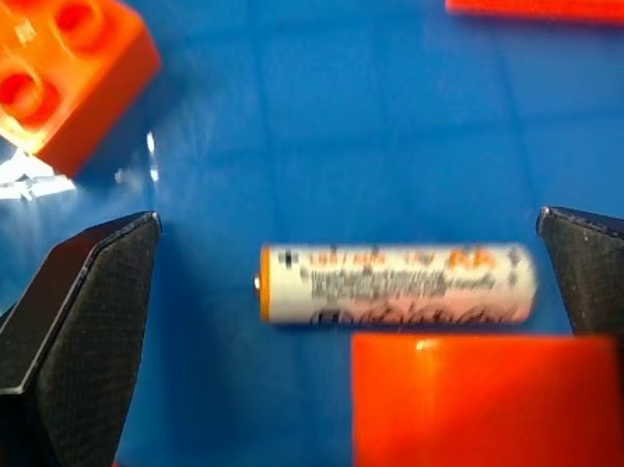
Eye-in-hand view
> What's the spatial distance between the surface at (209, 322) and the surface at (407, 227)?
43 mm
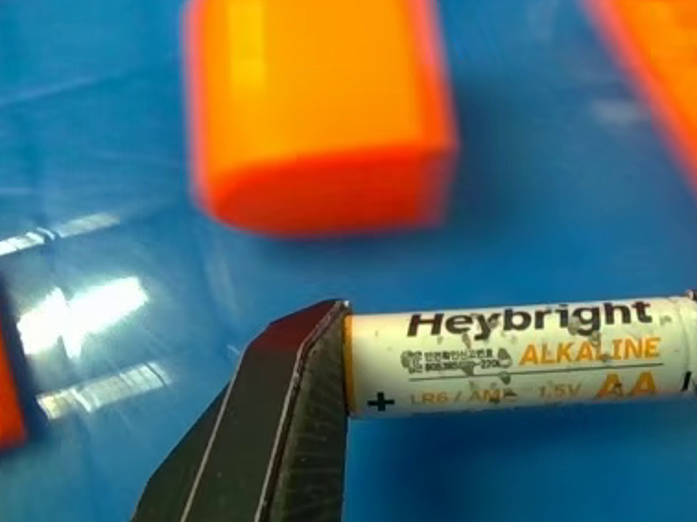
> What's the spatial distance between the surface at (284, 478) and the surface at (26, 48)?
115 mm
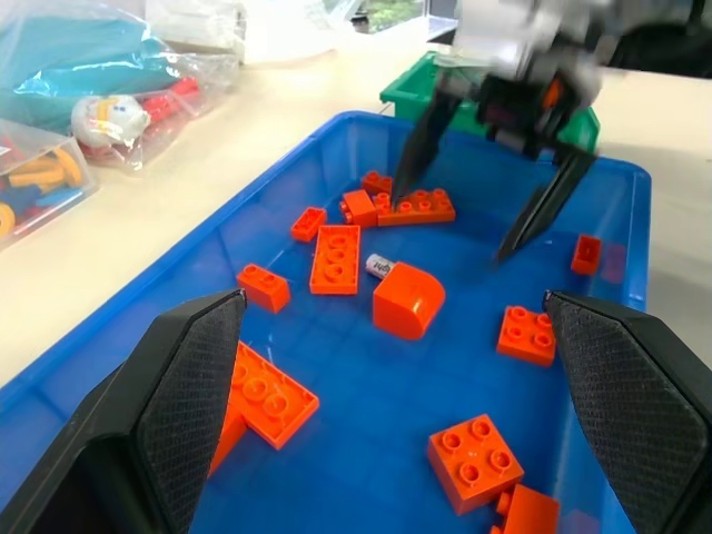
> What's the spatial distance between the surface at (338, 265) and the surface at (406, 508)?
145 mm
